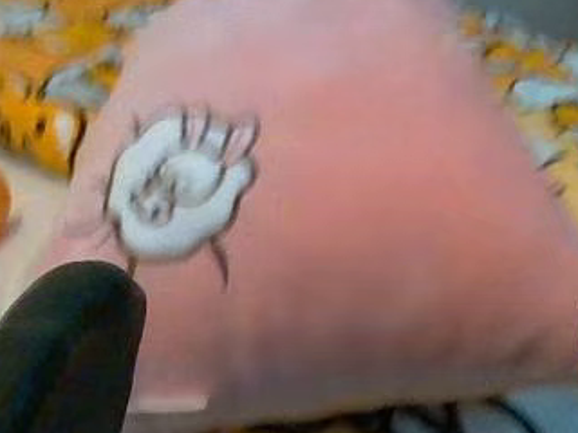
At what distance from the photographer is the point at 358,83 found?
327mm

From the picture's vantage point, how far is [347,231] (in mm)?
274

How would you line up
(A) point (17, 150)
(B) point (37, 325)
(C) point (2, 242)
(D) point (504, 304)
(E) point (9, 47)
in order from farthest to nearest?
1. (E) point (9, 47)
2. (A) point (17, 150)
3. (C) point (2, 242)
4. (D) point (504, 304)
5. (B) point (37, 325)

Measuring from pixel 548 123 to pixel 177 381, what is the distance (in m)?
0.55

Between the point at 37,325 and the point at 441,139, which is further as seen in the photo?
the point at 441,139

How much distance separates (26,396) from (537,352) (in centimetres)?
23.5

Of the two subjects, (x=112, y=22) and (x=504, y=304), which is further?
(x=112, y=22)

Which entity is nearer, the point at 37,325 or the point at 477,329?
the point at 37,325

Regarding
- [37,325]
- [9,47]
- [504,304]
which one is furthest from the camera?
[9,47]

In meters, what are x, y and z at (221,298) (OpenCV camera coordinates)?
(-0.025, 0.031, 0.273)

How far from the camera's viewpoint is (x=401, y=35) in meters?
0.37

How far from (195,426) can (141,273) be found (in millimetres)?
65

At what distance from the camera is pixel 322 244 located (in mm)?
272

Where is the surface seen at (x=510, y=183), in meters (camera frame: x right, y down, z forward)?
(0.090, -0.013, 0.294)

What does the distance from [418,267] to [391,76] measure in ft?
0.34

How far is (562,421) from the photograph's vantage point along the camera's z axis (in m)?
0.34

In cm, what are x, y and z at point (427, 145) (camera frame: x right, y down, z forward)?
(5.7, -2.9, 29.9)

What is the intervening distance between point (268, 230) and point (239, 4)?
0.632 feet

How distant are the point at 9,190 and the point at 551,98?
0.56m

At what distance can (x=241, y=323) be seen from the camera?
0.892 ft

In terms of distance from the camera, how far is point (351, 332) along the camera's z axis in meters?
0.27

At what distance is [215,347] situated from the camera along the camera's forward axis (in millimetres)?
273

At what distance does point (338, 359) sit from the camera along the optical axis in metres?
0.27
